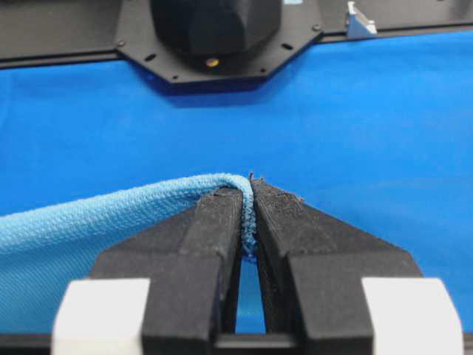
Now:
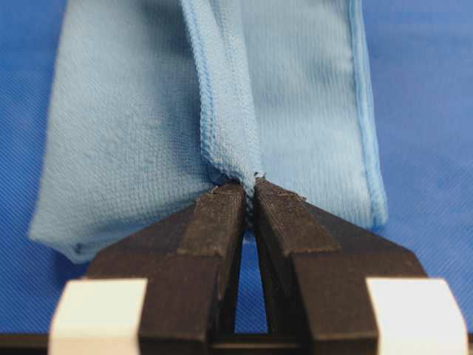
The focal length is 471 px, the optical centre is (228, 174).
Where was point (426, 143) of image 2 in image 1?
out of view
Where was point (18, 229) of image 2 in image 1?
out of view
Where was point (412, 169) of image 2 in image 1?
out of view
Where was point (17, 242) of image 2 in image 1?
out of view
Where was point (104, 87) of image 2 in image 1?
out of view
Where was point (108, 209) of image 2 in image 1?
out of view
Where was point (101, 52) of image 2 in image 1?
out of view
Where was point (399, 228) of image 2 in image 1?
out of view
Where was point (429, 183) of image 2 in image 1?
out of view
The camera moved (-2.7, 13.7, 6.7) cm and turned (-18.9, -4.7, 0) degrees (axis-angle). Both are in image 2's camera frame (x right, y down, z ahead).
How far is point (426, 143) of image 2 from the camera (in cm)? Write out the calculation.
In image 1: out of view, so can't triangulate
Estimated depth ≈ 20.0 cm
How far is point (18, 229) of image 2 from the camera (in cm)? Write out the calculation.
In image 1: out of view, so can't triangulate
Estimated depth ≈ 21.1 cm
